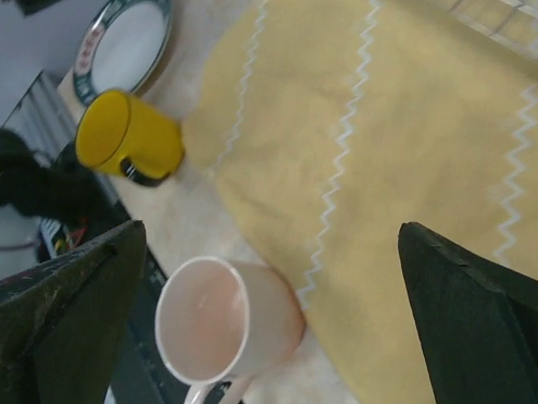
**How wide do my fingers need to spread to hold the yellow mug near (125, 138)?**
8.1 centimetres.

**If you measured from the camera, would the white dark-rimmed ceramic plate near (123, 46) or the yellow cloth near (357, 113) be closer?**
The yellow cloth.

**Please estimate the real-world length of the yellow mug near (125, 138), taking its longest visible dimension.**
11.7 centimetres.

